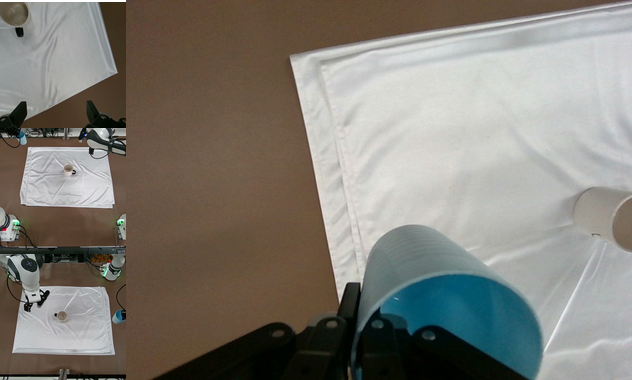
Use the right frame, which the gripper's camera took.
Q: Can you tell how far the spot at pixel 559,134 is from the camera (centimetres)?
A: 51.4 cm
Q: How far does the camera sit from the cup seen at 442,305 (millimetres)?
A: 189 mm
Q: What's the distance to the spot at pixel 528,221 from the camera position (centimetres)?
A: 53.4 cm
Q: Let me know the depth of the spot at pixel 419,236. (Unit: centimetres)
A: 16.4 cm
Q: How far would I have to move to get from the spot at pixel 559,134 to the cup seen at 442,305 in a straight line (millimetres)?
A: 451 mm
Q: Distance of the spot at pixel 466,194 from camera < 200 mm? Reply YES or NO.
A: NO
